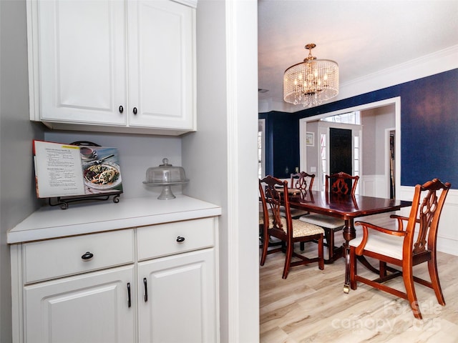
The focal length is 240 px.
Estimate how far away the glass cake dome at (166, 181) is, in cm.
163.1
